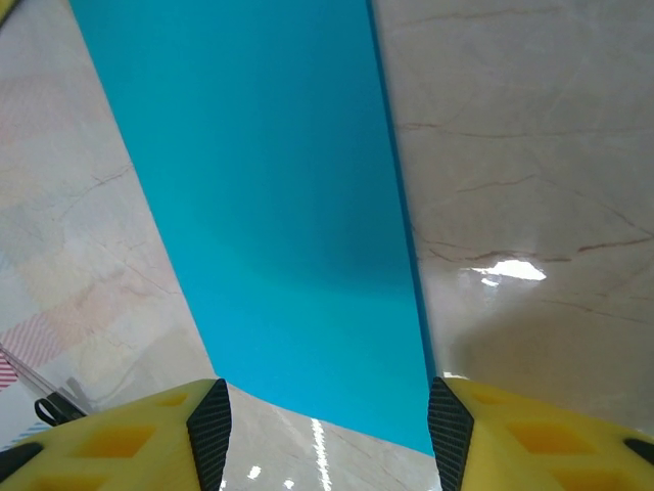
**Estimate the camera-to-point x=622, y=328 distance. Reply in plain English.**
Roughly 0.068 meters from the viewpoint.

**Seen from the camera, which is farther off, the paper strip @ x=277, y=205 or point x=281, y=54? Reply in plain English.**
Looks like the paper strip @ x=277, y=205.

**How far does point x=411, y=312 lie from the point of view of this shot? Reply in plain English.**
The camera is 0.093 meters from point x=411, y=312.

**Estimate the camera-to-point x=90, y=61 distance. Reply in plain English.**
Roughly 0.123 meters.

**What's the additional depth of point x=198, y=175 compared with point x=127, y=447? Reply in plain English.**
Point x=198, y=175 is farther by 0.046 meters.

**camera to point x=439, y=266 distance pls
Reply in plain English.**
About 0.084 meters.

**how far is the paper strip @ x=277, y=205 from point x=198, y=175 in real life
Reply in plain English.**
That's roughly 0.030 meters.

